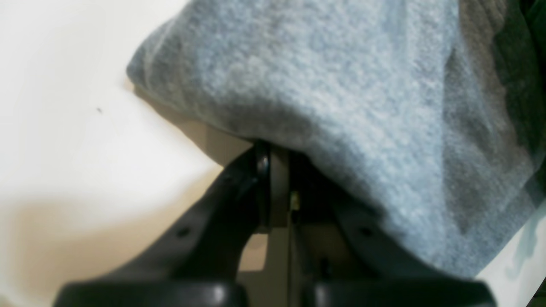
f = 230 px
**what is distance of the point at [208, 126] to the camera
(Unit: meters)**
0.119

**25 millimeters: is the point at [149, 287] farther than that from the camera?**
yes

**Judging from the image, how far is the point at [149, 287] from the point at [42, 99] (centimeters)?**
11.4

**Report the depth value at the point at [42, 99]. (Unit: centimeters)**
10.1

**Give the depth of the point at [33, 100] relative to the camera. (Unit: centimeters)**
10.0

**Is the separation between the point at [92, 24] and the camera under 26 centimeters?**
yes

